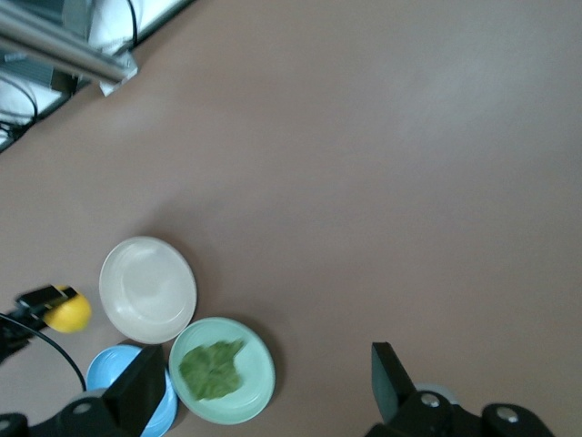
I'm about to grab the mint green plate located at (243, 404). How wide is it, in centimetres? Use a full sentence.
The span of the mint green plate located at (243, 404) from edge to edge is 19.3 cm.
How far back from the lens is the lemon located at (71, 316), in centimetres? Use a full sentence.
The lemon located at (71, 316) is at a depth of 55.4 cm.
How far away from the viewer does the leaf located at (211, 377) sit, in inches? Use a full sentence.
Seen from the camera, the leaf located at (211, 377) lies at a depth of 24.8 in.
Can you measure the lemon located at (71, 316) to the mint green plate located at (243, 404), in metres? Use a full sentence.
The distance from the lemon located at (71, 316) to the mint green plate located at (243, 404) is 0.324 m.
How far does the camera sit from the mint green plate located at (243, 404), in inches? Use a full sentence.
Seen from the camera, the mint green plate located at (243, 404) lies at a depth of 24.5 in.
